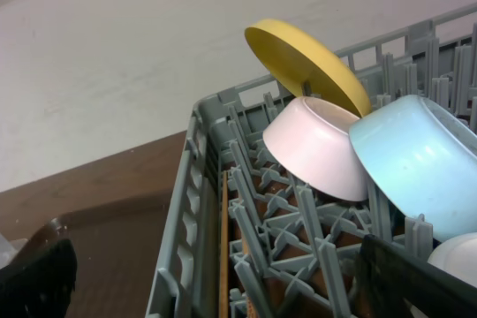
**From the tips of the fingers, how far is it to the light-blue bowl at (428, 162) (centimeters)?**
16.6

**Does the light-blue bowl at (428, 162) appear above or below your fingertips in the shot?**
above

